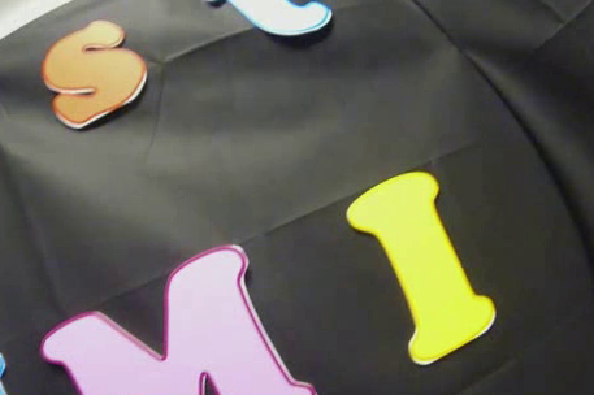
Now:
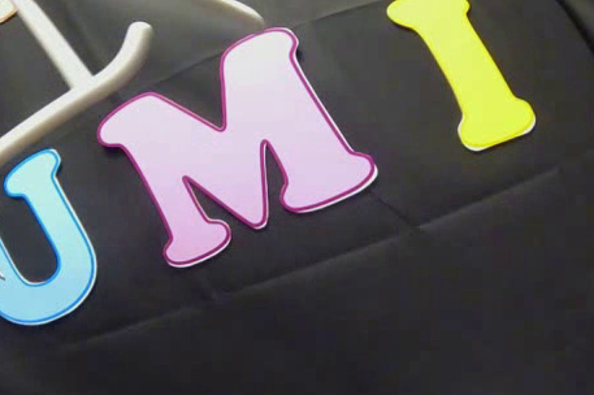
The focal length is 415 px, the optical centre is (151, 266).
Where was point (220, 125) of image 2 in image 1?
[161, 353]
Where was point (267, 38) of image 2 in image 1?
[215, 258]
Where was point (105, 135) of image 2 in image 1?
[48, 350]
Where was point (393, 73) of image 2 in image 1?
[344, 290]
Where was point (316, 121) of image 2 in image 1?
[258, 351]
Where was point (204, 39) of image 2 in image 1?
[153, 253]
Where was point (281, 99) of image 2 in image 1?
[224, 329]
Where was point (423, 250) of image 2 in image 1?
out of view
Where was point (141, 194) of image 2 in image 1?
out of view
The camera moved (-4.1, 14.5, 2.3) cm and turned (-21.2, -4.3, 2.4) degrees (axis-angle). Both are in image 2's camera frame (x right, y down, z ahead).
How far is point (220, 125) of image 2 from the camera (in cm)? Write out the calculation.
Same point in image 1: (161, 353)
Lens distortion: too large to triangulate
Depth ≈ 54.9 cm
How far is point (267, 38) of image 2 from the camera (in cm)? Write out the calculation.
Same point in image 1: (215, 258)
Lens distortion: too large to triangulate
Depth ≈ 49.7 cm
